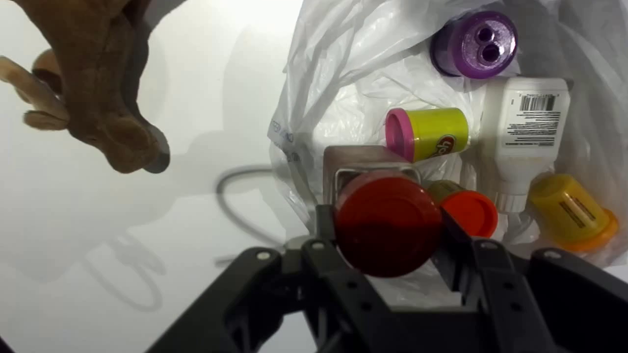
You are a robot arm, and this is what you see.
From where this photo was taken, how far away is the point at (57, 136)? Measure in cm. Around 32.9 centimeters
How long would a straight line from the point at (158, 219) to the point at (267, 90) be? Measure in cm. Around 16.8 centimeters
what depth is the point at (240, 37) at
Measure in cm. Around 30.1 centimeters
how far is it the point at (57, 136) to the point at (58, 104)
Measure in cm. Around 8.3 centimeters
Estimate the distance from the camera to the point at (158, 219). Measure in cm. Around 35.6 centimeters
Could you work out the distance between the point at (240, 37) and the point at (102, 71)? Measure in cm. Around 10.8 centimeters
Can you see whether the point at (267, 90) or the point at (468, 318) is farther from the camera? The point at (267, 90)
